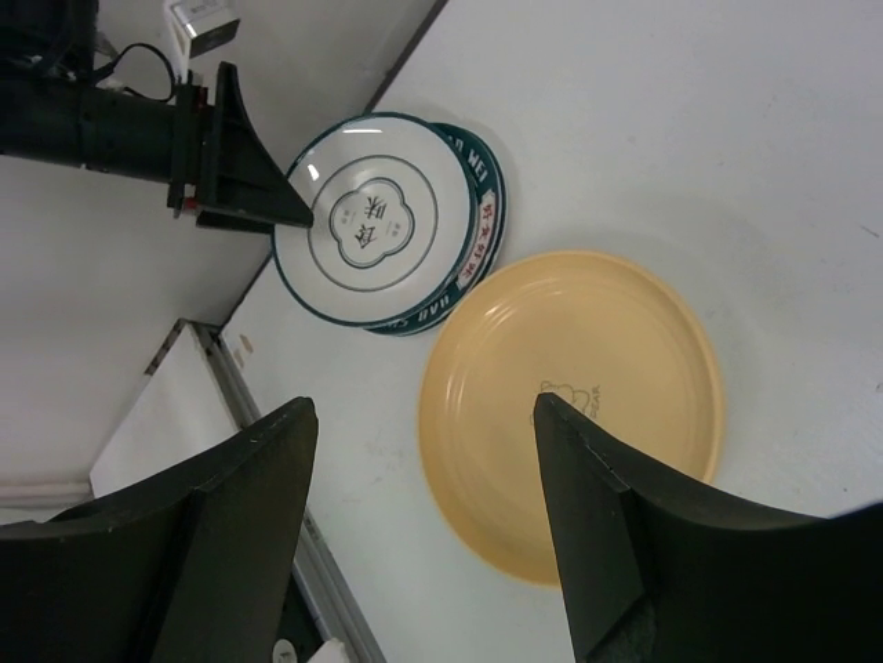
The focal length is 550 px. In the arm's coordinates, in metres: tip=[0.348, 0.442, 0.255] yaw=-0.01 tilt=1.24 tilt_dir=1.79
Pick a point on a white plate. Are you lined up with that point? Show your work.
White plate: at (381, 178)
Going straight down, the gripper lands at: (646, 454)
Gap right in the image ≈ -0.193 m
Gap up in the image ≈ 0.247 m
Image right, in the arm's axes = (cos(yaw), sin(yaw)) = (cos(-0.01), sin(-0.01)) = (1.000, -0.010)
Image up, in the arm's axes = (-sin(yaw), cos(yaw)) = (0.010, 1.000)
Move = gap right × image right + gap up × image up = -0.193 × (1.000, -0.010) + 0.247 × (0.010, 1.000) = (-0.191, 0.249) m
Target = tip + move = (0.348, 0.442) + (-0.191, 0.249) = (0.157, 0.691) m
Distance to move = √((-0.191)² + 0.249²) = 0.314 m
Lined up (within 0.02 m)? 0.314 ≥ 0.02, so no
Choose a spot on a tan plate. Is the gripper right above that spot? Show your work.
Tan plate: at (587, 328)
Going straight down, the gripper lands at: (646, 454)
Gap right in the image ≈ -0.027 m
Gap up in the image ≈ 0.082 m
Image right, in the arm's axes = (cos(yaw), sin(yaw)) = (cos(-0.01), sin(-0.01)) = (1.000, -0.010)
Image up, in the arm's axes = (-sin(yaw), cos(yaw)) = (0.010, 1.000)
Move = gap right × image right + gap up × image up = -0.027 × (1.000, -0.010) + 0.082 × (0.010, 1.000) = (-0.026, 0.082) m
Target = tip + move = (0.348, 0.442) + (-0.026, 0.082) = (0.322, 0.524) m
Distance to move = √((-0.026)² + 0.082²) = 0.086 m
Lined up (within 0.02 m)? 0.086 ≥ 0.02, so no
